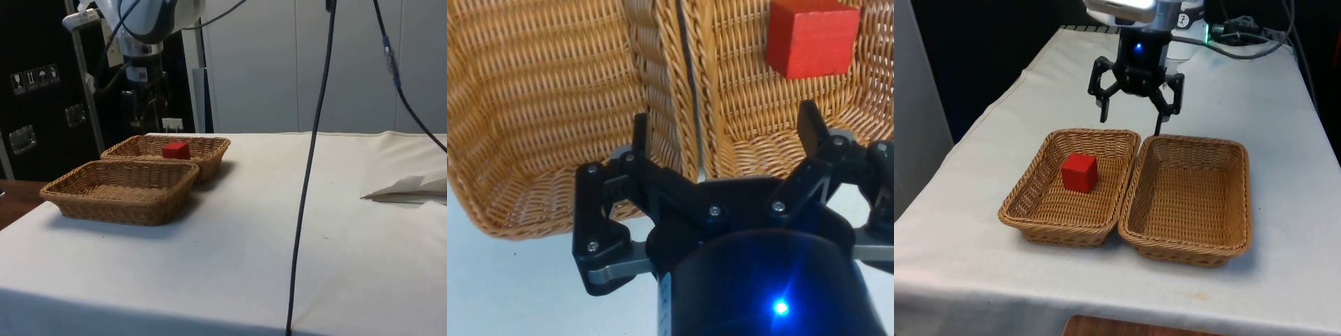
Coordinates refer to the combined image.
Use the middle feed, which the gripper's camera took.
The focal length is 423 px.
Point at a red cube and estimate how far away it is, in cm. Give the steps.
Pixel: (812, 37)
Edges: (767, 39), (855, 39)
Size in the image = 855 - 767 = 88 px
Physical size: about 6.9 cm
Distance = focal length * physical size / size in the image = 423 * 6.9 / 88 = 33.2 cm
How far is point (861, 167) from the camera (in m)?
0.170
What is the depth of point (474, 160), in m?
0.354
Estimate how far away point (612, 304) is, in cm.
52.9
